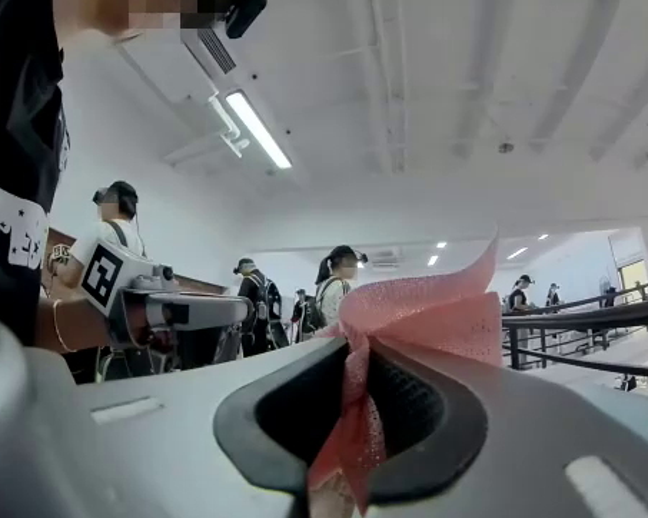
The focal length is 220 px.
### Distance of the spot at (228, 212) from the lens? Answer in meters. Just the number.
3.812

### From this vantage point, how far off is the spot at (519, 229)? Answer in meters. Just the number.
2.639

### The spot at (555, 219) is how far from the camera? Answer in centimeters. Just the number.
241.0

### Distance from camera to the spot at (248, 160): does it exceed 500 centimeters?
nope

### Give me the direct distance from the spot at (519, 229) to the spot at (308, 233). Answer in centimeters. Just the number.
358.9

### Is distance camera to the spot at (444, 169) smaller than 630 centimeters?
yep

